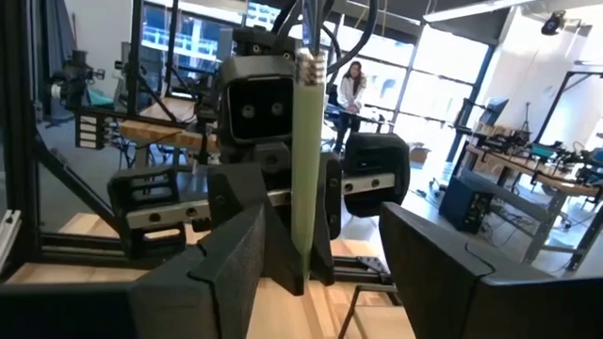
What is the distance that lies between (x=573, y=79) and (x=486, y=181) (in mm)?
1877

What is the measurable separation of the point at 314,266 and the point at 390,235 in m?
0.041

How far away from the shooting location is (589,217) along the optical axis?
313.6cm

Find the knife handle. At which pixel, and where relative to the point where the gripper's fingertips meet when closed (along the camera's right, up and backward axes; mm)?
[305, 141], offset (-8, 28, 2)

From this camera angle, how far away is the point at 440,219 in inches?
131.96

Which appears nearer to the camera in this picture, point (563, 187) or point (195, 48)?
point (563, 187)

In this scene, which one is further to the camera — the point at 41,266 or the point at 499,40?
the point at 499,40

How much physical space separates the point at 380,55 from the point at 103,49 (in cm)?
366.0

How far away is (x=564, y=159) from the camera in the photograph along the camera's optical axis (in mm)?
3128

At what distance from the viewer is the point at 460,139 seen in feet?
14.142

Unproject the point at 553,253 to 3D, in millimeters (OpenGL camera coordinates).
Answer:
(2528, -856, -3011)

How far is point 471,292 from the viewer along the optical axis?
6.3 centimetres

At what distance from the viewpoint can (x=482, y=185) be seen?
3.139 m

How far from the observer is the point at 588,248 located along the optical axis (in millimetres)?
2886

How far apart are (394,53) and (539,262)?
3252 millimetres

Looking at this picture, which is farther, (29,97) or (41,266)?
(41,266)

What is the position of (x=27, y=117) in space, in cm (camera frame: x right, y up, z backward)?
(-42.8, 8.0, -47.6)

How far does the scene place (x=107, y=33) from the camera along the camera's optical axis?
3425 millimetres
